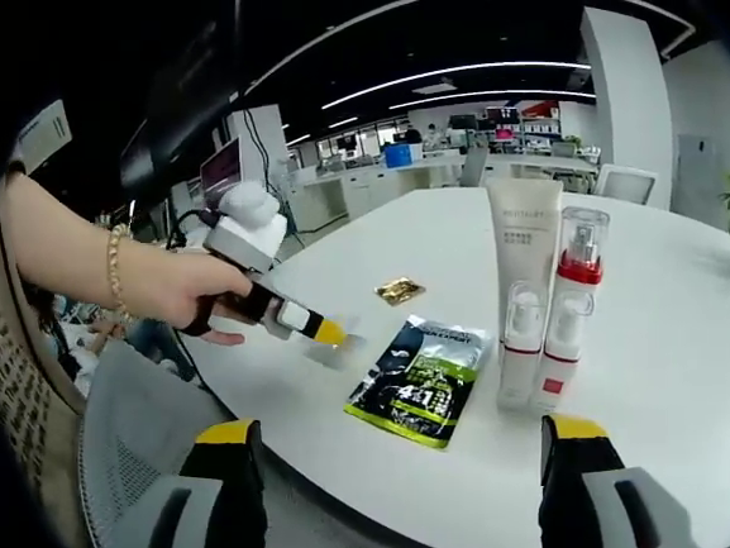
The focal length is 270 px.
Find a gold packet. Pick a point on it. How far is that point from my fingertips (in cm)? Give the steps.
Where the fingertips would meet: pixel (423, 412), depth ≈ 12.8 cm
Gold packet: pixel (399, 290), depth ≈ 43.2 cm
Forward = object depth - fingertip depth = 43.2 - 12.8 = 30.4 cm
Right of the fingertips ≈ -1.4 cm
Down from the fingertips ≈ -7.7 cm
Distance = sqrt(forward^2 + right^2 + down^2) = sqrt(30.4^2 + (-1.4)^2 + (-7.7)^2) = 31.4 cm
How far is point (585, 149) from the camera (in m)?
3.016
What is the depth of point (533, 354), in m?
0.167
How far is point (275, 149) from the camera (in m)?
3.456
